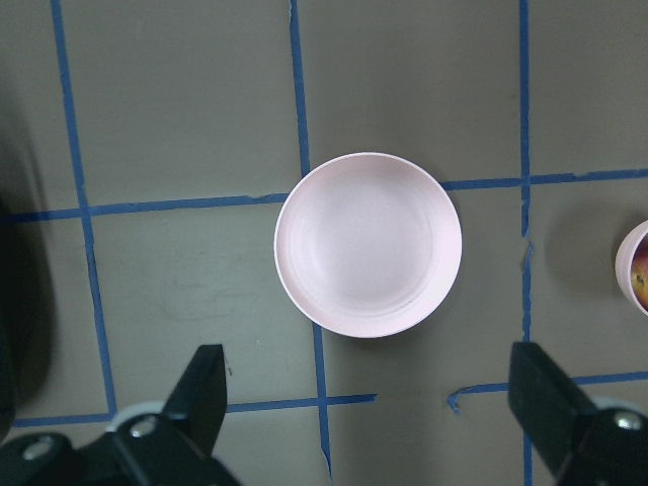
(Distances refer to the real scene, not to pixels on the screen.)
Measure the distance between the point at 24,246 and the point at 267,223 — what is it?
0.26 m

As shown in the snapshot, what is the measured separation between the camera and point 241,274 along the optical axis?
20.60 inches

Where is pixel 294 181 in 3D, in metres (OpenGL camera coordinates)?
(-0.041, 0.064, -0.512)

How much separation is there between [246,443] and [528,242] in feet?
1.30

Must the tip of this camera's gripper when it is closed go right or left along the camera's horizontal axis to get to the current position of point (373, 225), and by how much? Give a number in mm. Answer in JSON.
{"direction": "right", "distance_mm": 33}

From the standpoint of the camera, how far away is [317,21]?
1.608ft

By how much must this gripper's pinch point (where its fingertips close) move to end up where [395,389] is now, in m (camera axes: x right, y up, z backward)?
(0.061, -0.133, -0.388)

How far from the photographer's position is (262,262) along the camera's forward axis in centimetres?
52.2

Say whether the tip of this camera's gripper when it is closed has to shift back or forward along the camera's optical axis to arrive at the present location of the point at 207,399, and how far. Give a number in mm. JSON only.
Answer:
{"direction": "back", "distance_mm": 35}

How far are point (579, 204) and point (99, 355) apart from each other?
56.2cm

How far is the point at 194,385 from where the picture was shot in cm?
11.9

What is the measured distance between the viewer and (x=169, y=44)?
48.8 centimetres

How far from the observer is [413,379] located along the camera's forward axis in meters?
0.55

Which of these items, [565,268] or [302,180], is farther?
[565,268]

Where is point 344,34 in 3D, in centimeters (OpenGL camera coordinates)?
(1.3, 21.5, -49.3)

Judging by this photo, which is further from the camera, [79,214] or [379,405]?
[379,405]

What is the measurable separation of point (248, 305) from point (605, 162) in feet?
1.40

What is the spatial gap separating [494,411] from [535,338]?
3.88 inches

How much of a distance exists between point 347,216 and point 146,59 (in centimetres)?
26.5

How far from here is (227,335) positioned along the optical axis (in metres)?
0.53

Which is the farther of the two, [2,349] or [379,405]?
[379,405]

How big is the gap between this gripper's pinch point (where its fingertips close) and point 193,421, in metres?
0.06

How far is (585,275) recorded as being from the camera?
53.7 centimetres

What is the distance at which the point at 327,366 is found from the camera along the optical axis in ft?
1.77

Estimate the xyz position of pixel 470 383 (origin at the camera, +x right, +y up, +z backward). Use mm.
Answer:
(160, -165, -550)
